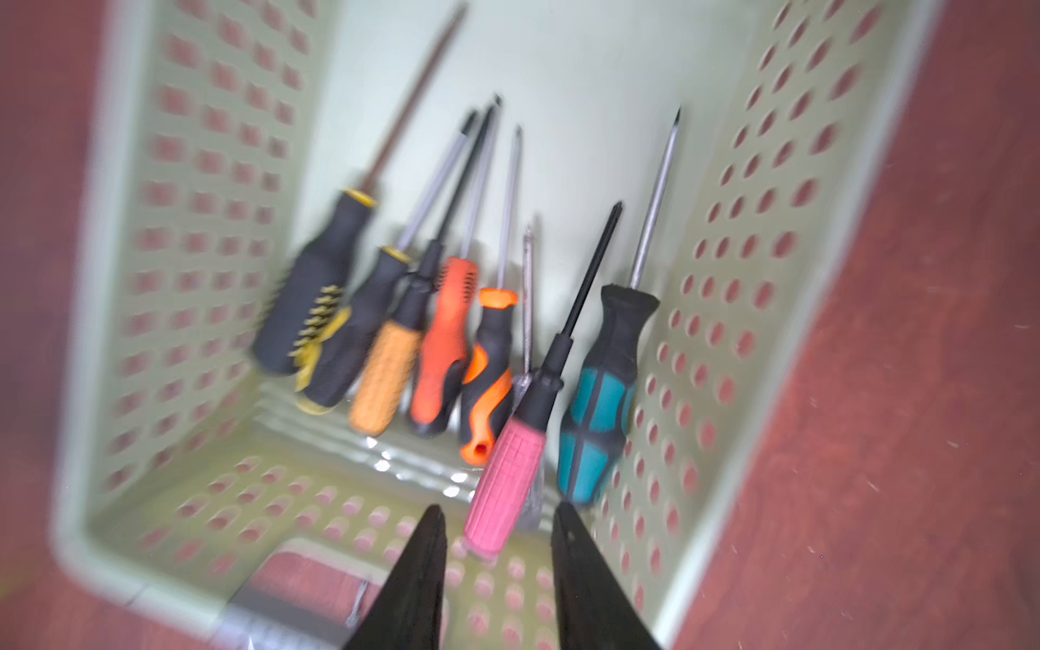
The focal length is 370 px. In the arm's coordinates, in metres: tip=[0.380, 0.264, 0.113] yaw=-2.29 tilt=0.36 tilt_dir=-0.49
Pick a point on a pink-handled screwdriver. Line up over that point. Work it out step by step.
Pink-handled screwdriver: at (507, 488)
Going straight down, the gripper lands at: (510, 413)
Error right in the picture ≈ -0.001 m
Error up in the picture ≈ -0.028 m
Picture right, in the arm's axes = (cos(yaw), sin(yaw)) = (cos(-2.29), sin(-2.29)) = (-0.659, -0.752)
Picture up, in the arm's axes = (-sin(yaw), cos(yaw)) = (0.752, -0.659)
Move = error right × picture right + error up × picture up = -0.001 × (-0.659, -0.752) + (-0.028) × (0.752, -0.659) = (-0.020, 0.019) m
Target = tip + move = (0.380, 0.264) + (-0.020, 0.019) = (0.360, 0.283) m
Length of the move = √((-0.020)² + 0.019²) = 0.028 m
Already lined up (within 0.02 m)? 0.028 ≥ 0.02, so no
